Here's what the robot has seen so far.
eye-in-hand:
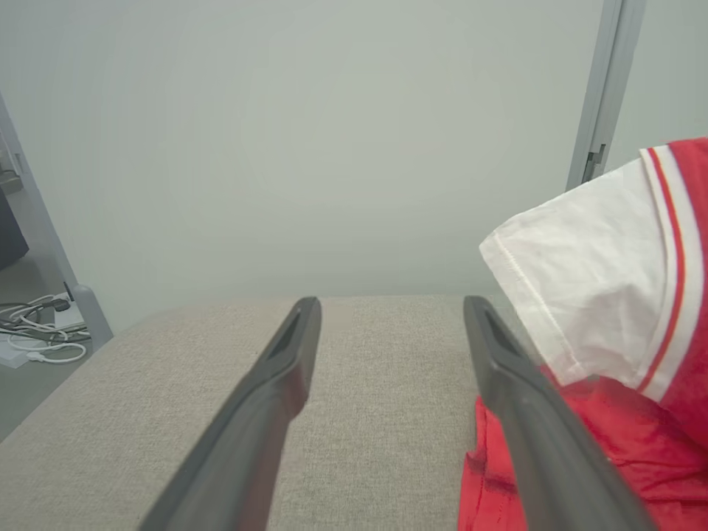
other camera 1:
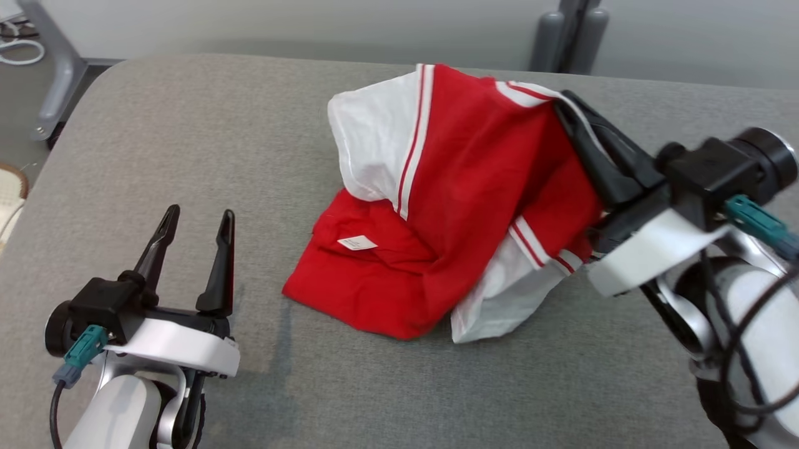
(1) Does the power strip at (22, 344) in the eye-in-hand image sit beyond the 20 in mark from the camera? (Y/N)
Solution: Y.
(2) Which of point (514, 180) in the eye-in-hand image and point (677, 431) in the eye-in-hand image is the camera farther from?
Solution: Point (514, 180) in the eye-in-hand image.
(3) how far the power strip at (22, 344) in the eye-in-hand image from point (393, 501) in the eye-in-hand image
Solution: 48.8 in.
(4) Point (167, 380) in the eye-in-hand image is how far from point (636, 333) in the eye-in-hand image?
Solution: 14.3 in.
